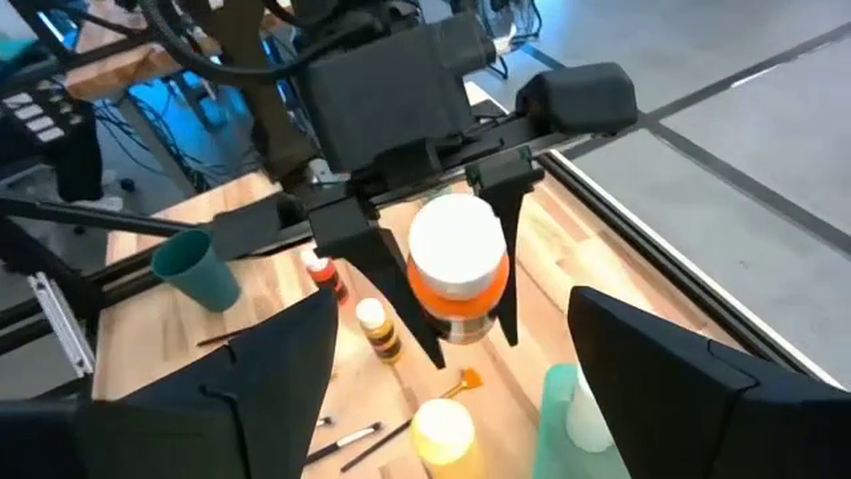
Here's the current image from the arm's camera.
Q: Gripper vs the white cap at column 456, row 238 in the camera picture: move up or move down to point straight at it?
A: up
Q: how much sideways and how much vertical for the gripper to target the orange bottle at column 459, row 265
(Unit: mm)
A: 1 left / 6 up
